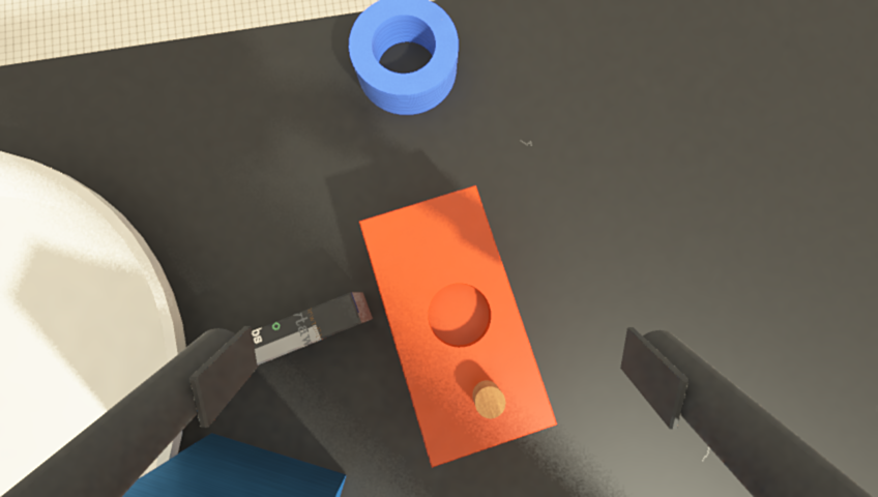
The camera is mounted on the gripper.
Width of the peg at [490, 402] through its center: 11 millimeters
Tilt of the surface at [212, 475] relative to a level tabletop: 90°
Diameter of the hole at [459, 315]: 26 millimeters
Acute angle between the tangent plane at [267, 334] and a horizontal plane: 0°
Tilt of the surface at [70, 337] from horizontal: 0°
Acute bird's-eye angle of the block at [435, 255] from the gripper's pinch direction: 72°
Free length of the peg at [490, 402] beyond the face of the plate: 9 millimeters
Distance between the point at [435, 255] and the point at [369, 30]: 120 millimeters
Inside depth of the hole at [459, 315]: 7 millimeters
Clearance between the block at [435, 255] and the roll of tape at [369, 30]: 56 millimeters
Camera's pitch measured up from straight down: 7°
